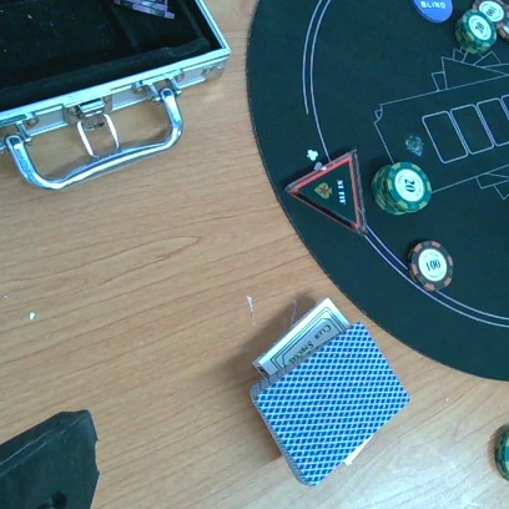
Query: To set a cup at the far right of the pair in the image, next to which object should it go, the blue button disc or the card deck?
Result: the blue button disc
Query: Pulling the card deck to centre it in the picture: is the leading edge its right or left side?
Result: left
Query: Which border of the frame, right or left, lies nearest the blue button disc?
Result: right
